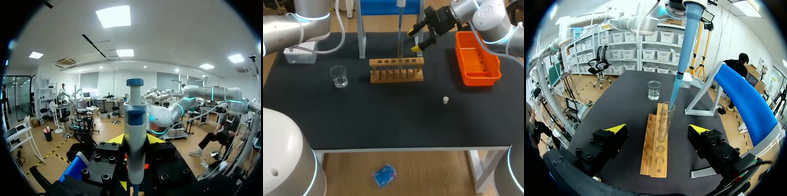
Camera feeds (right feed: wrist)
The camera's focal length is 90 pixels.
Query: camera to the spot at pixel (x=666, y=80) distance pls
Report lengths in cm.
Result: 63.6 centimetres.
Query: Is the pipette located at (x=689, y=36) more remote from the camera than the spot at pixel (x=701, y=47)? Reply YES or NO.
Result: NO.
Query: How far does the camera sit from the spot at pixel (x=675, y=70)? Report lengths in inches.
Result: 82.8 inches.
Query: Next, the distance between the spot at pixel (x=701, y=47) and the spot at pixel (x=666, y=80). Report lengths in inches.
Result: 75.9 inches.
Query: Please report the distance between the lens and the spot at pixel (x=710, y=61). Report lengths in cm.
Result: 198.9 centimetres.
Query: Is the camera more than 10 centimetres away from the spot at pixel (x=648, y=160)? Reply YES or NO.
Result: YES.
